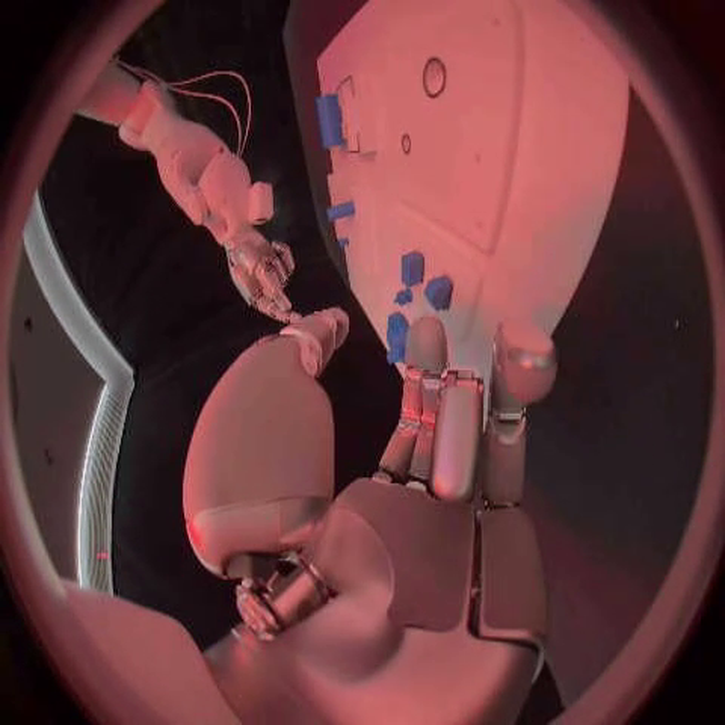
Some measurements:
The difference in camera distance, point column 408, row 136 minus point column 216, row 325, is -810mm.
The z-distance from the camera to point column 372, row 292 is 328mm.
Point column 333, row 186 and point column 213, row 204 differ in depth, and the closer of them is point column 213, row 204.
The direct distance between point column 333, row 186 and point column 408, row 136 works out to 239mm.
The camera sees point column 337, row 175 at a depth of 278mm.
